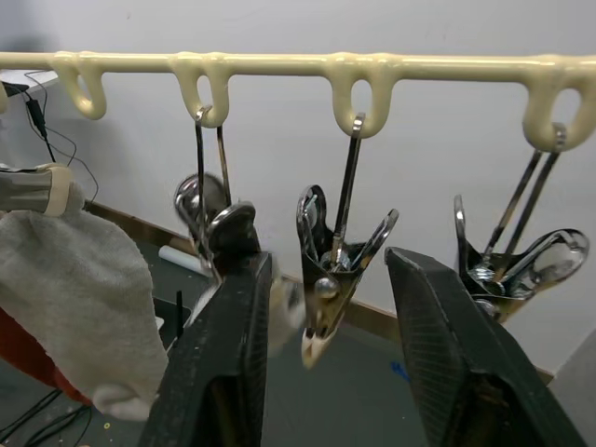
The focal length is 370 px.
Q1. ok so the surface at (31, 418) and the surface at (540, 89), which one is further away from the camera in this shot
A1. The surface at (31, 418).

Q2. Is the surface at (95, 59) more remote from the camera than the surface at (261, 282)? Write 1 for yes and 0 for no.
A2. 1

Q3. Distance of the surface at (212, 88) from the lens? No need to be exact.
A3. Approximately 14 centimetres.

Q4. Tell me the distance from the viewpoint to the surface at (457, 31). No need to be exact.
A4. Approximately 62 centimetres.

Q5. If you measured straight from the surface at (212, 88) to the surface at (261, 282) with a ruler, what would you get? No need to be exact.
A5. Approximately 9 centimetres.

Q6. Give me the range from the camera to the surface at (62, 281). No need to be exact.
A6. Approximately 20 centimetres.

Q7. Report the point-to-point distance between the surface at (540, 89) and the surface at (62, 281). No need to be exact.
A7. Approximately 24 centimetres.

